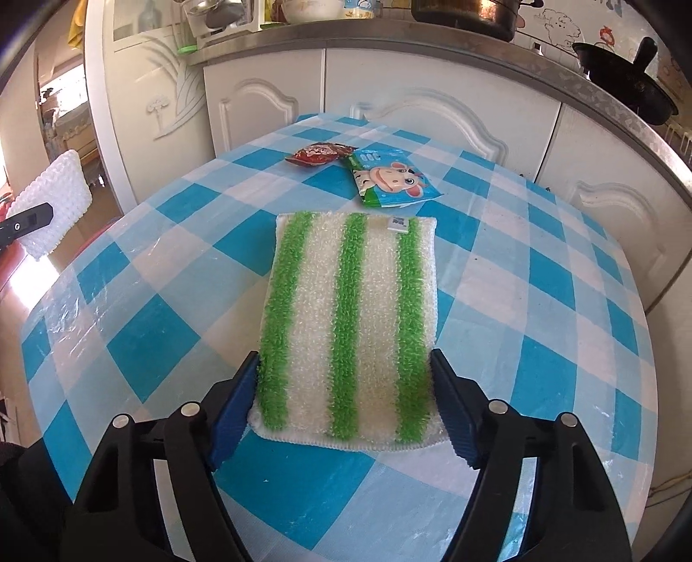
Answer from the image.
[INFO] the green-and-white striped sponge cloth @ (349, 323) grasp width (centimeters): 8
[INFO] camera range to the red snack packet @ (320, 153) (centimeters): 25
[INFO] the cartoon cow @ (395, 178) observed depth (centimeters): 23
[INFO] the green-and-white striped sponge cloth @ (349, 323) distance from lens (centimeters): 12
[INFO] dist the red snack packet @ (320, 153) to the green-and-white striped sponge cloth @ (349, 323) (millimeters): 205
